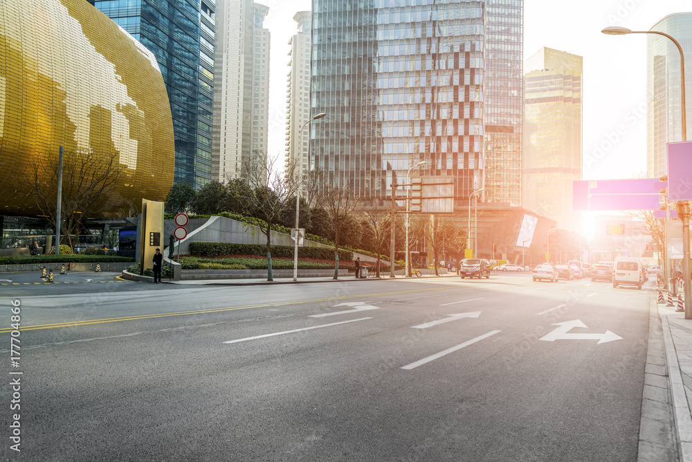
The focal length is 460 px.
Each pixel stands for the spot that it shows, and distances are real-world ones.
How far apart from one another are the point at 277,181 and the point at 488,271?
25015 millimetres

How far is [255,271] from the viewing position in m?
31.3

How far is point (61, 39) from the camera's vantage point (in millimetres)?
41594

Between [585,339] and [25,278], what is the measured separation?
2476 centimetres

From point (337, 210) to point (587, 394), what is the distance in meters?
31.3

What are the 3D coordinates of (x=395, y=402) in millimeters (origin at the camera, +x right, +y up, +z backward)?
(520, -1798, -4812)

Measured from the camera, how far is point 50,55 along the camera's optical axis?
132ft

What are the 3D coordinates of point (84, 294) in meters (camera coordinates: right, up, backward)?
(-9.03, -2.18, -15.82)

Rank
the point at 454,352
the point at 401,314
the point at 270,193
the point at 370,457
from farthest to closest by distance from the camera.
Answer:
the point at 270,193, the point at 401,314, the point at 454,352, the point at 370,457

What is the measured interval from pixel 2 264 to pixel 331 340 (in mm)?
28480

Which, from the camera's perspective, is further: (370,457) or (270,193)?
(270,193)

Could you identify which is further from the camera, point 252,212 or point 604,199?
point 252,212

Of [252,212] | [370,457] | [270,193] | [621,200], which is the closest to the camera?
[370,457]

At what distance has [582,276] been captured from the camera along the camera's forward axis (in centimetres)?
5866

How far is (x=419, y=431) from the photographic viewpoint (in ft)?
13.1

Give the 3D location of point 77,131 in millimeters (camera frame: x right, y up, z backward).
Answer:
(-24725, 9124, -42188)

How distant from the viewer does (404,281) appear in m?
34.2

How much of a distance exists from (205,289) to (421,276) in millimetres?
31636

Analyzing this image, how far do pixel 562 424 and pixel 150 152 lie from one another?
5424 cm

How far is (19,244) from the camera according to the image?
51000mm

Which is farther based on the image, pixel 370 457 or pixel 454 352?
pixel 454 352

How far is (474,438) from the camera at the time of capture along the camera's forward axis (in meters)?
3.92

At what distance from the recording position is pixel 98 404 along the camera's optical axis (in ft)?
14.3
